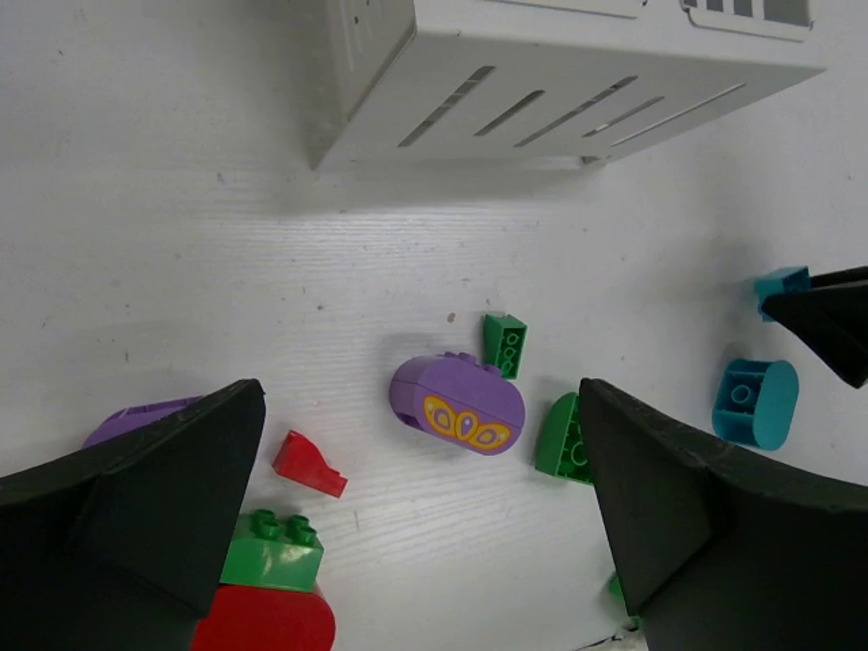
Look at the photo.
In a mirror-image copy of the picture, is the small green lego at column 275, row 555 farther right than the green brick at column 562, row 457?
yes

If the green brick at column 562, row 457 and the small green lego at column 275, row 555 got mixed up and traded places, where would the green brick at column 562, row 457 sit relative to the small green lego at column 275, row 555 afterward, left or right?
left

